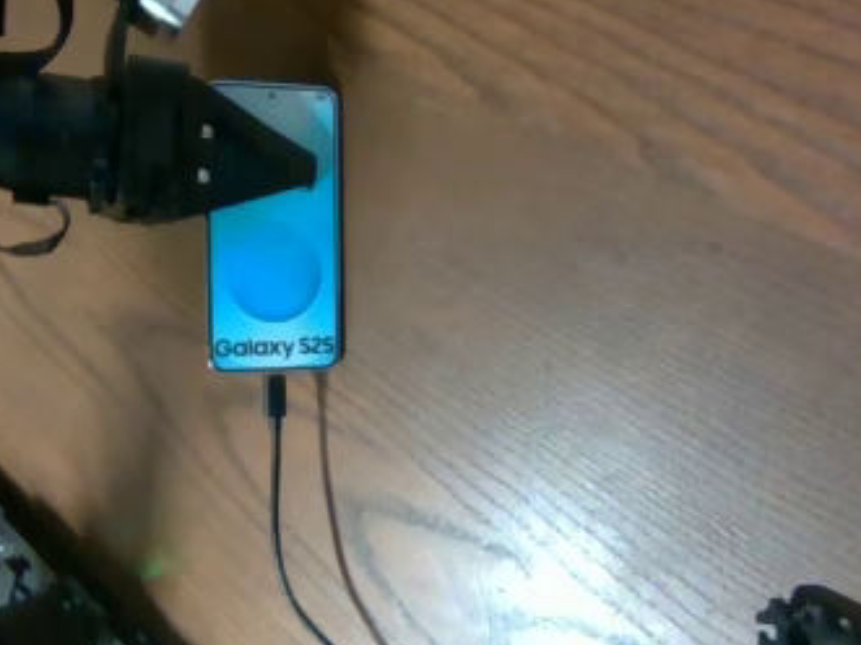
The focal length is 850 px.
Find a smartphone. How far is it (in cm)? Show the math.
Pixel: (271, 235)
Edges: (209, 226), (339, 226)
Apparent size = 339 - 209 = 130 px
Real size: about 6.6 cm
Depth = focal length * real size / apparent size = 850 * 6.6 / 130 = 43.2 cm
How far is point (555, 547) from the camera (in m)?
0.389
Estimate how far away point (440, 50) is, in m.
0.403
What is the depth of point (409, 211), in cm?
42.1
